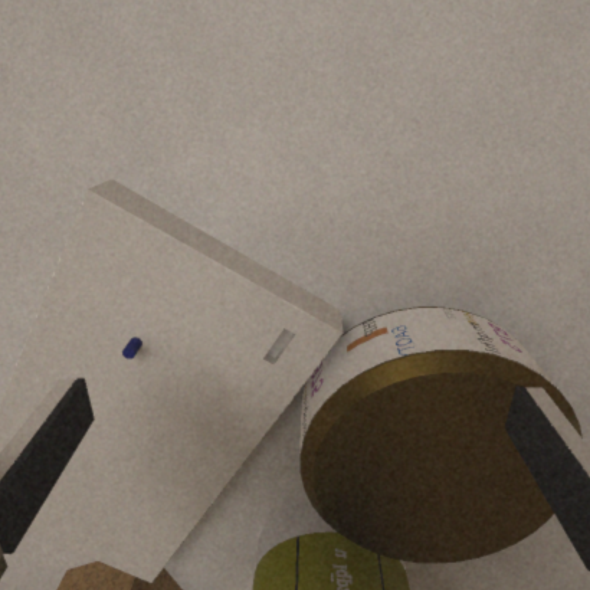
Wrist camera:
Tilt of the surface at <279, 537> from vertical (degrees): 1
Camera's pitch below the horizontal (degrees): 65
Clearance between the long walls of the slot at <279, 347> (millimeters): 4
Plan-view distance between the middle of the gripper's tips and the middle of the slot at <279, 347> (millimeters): 13
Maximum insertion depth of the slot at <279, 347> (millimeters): 4
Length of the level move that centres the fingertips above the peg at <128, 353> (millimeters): 54
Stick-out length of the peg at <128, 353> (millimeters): 6
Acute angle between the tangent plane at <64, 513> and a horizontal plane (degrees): 0
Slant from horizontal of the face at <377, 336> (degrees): 90
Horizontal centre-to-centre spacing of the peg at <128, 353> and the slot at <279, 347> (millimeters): 46
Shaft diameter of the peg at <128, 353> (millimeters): 4
